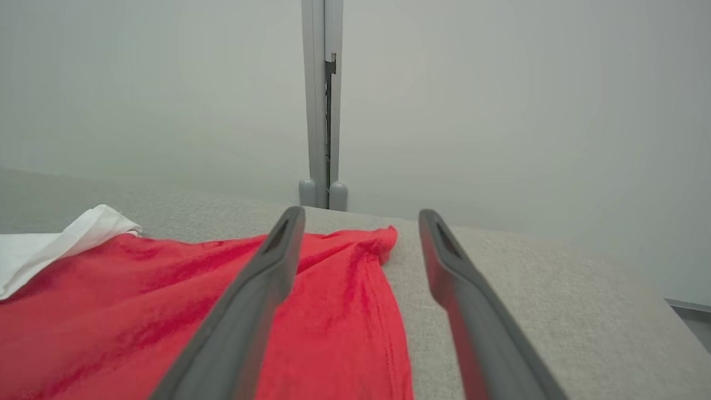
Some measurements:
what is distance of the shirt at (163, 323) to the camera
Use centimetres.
20.2
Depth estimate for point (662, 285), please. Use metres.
0.619
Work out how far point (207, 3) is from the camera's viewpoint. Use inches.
19.5
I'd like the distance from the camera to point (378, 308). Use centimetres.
22.3
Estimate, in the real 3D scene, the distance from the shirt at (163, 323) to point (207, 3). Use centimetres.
52.6
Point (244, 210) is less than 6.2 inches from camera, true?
No
